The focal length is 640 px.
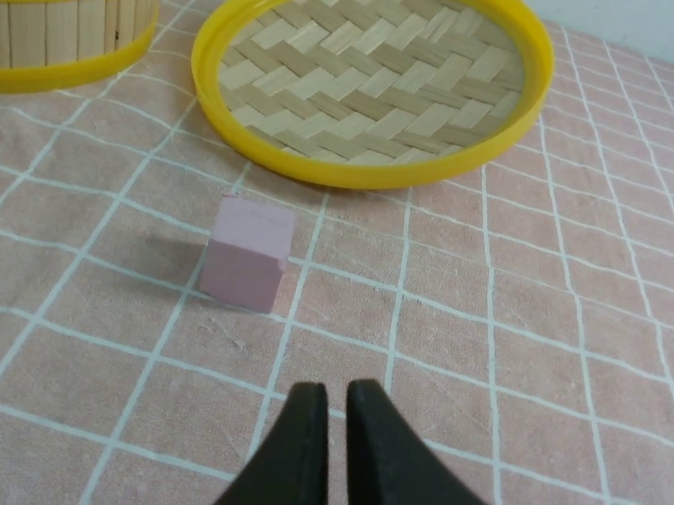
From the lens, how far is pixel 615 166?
0.483 m

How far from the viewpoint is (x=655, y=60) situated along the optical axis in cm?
69.3

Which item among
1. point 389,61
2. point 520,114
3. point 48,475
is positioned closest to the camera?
point 48,475

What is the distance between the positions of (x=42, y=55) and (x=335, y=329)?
22.3 cm

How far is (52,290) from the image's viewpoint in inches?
10.19

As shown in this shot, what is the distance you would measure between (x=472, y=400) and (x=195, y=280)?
13.4cm

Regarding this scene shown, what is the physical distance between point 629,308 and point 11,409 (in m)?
0.309

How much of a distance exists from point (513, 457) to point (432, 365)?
0.051 meters

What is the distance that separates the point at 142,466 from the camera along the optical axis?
217mm

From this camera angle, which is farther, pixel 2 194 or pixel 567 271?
pixel 567 271

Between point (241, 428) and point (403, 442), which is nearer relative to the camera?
point (403, 442)

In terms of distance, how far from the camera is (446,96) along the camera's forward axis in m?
0.406

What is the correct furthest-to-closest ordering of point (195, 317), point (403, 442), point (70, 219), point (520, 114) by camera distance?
point (520, 114), point (70, 219), point (195, 317), point (403, 442)

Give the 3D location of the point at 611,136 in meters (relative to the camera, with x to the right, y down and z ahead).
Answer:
(0.218, -0.093, 0.522)

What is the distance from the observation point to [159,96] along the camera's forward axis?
385mm

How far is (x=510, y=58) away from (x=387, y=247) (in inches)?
6.40

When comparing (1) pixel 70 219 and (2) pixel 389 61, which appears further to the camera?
(2) pixel 389 61

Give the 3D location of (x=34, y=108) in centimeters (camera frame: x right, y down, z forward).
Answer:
(-16.3, -7.8, 33.9)

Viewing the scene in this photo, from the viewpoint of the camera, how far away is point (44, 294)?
0.256m

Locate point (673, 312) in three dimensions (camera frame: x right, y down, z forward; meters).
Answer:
(0.189, 0.034, 0.367)

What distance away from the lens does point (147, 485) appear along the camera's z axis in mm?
212

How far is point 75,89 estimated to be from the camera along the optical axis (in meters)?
0.368

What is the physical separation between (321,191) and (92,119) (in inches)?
5.23
